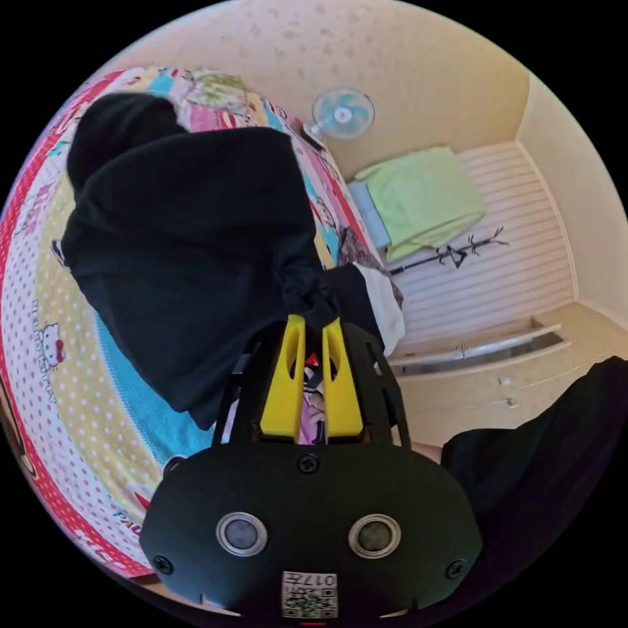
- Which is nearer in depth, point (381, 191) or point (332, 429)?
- Point (332, 429).
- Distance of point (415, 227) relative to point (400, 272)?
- ~2.2 feet.
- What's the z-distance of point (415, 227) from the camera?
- ~5.0 feet.
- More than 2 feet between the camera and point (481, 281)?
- Yep.
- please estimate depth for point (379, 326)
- ~1.9 feet.
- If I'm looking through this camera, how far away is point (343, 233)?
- ~2.4 feet.
